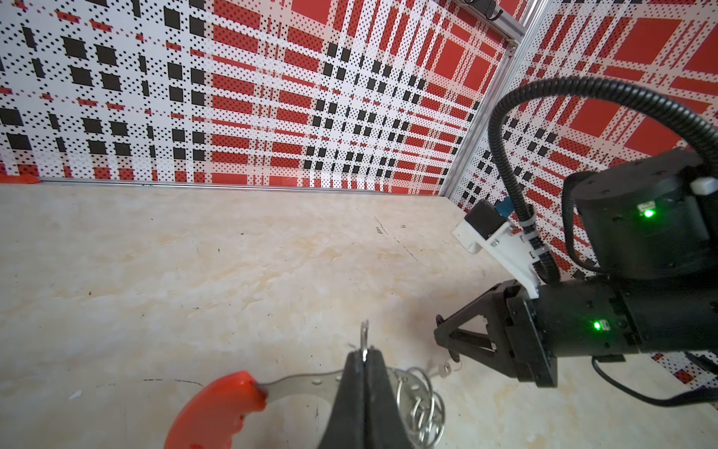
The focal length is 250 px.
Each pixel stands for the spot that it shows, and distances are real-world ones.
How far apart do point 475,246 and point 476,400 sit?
0.592 feet

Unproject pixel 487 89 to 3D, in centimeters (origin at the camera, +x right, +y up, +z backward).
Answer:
(36.1, 36.4, -74.2)

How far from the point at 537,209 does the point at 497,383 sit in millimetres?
510

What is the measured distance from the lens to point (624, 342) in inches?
7.12

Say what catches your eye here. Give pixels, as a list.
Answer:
- grey metal red-sleeved hoop (303, 382)

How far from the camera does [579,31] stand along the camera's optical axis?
59.2 centimetres

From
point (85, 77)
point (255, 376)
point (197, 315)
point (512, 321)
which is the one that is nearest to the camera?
point (512, 321)

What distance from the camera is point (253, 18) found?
0.418 m

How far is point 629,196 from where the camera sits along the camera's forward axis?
0.154 m

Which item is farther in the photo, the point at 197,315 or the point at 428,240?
the point at 428,240

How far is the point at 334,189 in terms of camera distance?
638 millimetres

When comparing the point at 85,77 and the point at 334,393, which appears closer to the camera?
the point at 334,393

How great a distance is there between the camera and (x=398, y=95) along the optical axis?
630 mm

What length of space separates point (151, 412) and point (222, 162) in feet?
1.421

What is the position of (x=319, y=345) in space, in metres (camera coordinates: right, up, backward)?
(-0.052, -0.133, -0.291)

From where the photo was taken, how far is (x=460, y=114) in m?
0.750

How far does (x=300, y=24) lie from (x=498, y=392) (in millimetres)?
616

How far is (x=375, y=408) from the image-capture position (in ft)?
0.221
